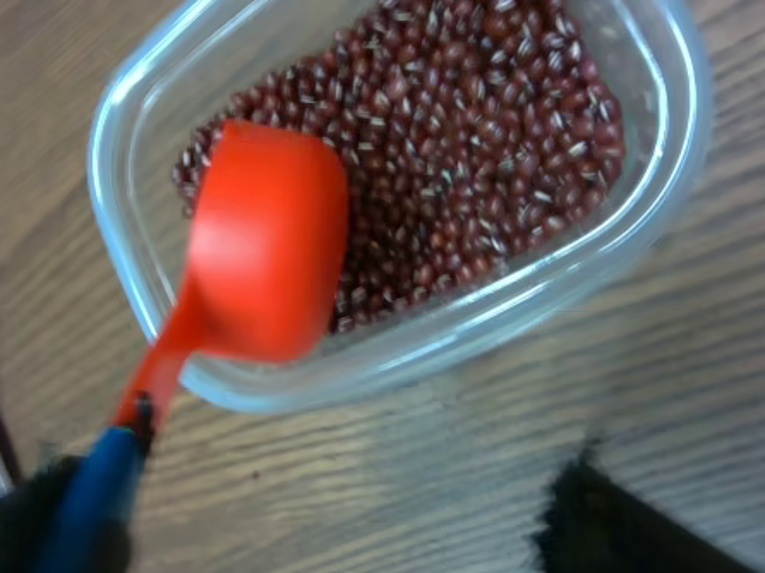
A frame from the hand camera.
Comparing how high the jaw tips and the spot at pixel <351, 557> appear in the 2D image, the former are higher.
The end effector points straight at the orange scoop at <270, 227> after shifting 1.6 cm to the left and 2.5 cm up.
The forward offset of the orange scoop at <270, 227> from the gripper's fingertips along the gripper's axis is 6.1 cm.
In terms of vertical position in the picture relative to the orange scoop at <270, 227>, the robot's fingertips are further down.
